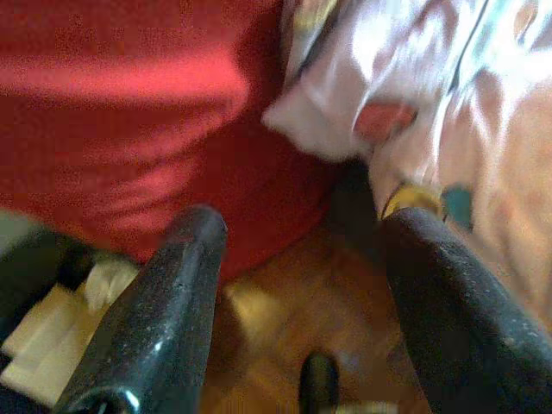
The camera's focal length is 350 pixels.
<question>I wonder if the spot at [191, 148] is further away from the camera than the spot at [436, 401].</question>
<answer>yes</answer>
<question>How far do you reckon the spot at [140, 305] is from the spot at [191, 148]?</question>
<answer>The distance is about 0.261 meters.</answer>
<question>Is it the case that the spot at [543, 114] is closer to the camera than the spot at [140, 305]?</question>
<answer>no</answer>
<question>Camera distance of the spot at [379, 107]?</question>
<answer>About 0.305 meters from the camera.</answer>
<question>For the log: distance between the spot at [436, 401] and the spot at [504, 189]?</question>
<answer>roughly 0.282 meters</answer>
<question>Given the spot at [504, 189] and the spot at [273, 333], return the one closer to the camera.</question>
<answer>Should be the spot at [504, 189].</answer>
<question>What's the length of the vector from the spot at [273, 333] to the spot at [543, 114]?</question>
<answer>That's roughly 0.548 meters.</answer>
